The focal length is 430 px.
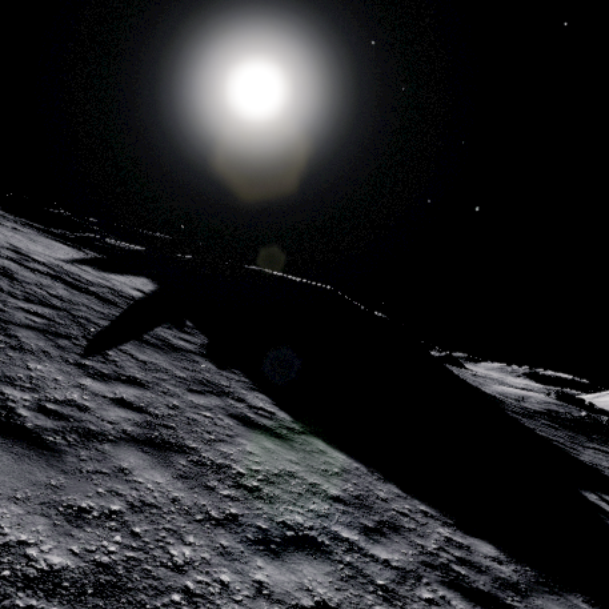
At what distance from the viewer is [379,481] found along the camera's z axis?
7.60m

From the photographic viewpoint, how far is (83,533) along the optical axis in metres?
3.52

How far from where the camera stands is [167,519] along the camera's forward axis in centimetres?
418

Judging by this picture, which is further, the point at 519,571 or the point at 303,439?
the point at 303,439

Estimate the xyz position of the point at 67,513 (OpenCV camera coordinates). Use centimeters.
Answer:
(-213, 188, 366)

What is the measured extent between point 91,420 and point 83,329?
4372 mm

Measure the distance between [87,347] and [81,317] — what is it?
7.31 feet

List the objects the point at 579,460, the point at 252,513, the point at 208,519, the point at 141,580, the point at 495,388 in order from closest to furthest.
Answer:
the point at 141,580, the point at 208,519, the point at 252,513, the point at 579,460, the point at 495,388

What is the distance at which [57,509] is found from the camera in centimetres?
366

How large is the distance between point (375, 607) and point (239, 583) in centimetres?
145

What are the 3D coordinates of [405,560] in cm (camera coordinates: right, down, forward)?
(123, 318, 537)

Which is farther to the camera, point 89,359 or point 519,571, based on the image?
point 89,359

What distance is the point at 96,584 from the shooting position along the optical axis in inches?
122

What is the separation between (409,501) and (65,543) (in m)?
5.57

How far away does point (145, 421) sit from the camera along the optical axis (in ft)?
19.9

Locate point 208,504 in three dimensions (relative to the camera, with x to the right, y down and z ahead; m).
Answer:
(-1.10, 2.26, 4.73)

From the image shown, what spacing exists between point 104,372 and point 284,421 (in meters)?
3.61

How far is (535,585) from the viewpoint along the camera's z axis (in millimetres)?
6143

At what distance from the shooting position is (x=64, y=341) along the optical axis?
791 cm

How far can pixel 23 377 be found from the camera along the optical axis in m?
5.79

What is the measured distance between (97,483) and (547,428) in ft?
103

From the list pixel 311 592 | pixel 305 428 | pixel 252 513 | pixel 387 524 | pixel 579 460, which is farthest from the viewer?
pixel 579 460

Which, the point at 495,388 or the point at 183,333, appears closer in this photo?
the point at 183,333
